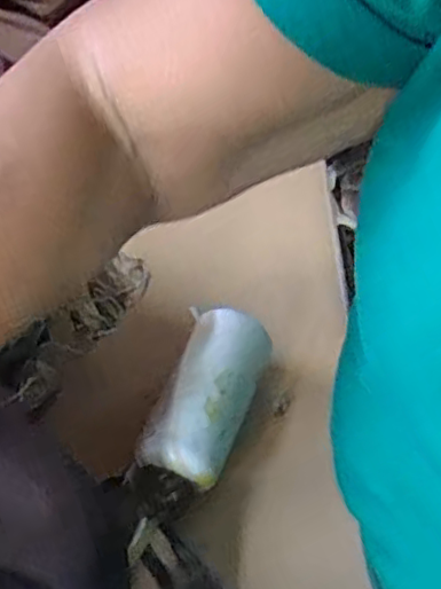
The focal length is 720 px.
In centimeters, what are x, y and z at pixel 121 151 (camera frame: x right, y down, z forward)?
(-3.6, -5.1, 27.2)

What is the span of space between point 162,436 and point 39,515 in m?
0.080

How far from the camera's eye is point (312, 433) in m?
0.389

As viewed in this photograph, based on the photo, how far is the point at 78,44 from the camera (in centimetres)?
26.3

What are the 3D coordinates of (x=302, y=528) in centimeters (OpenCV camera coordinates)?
(4.3, 12.2, 36.2)

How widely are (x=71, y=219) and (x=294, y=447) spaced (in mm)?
189

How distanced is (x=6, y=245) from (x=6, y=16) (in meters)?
0.334

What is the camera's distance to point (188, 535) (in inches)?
14.23

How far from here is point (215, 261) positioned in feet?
1.478

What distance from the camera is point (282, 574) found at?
0.351 meters

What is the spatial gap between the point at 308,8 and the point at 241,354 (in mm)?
182

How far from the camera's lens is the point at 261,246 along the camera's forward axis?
0.460 metres

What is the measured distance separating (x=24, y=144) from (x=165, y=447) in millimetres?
160

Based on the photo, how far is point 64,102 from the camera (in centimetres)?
26.2

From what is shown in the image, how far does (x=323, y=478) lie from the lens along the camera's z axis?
1.225 feet

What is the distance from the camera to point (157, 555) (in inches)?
13.90

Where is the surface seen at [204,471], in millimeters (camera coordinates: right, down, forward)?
(-8, 90, 355)

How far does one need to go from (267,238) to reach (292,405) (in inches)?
4.38
